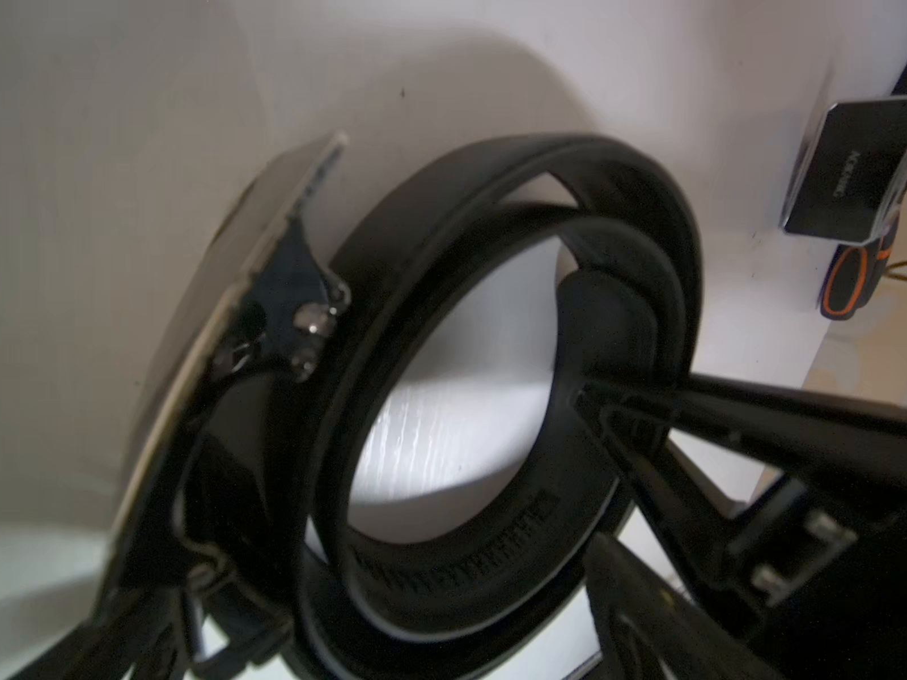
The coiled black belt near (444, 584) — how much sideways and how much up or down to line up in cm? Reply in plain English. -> 2 centimeters right and 5 centimeters down, then it's aligned.
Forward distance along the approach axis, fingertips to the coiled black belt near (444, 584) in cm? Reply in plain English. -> The coiled black belt near (444, 584): 2 centimeters.
